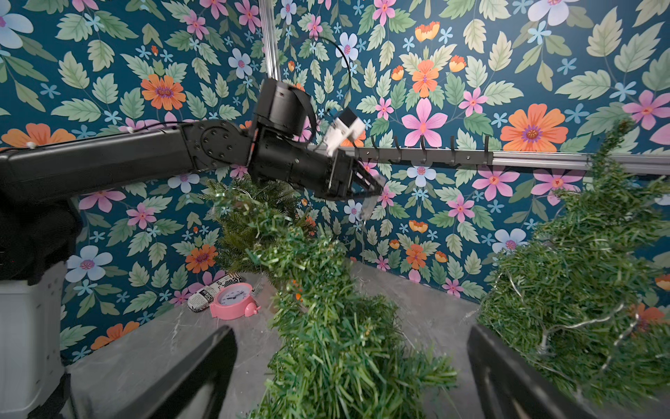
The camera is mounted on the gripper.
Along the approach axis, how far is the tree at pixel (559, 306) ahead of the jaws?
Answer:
5.3 in along the approach axis.
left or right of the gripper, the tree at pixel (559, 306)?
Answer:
It's right for the tree at pixel (559, 306).
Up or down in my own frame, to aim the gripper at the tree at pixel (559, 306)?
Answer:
It's down.
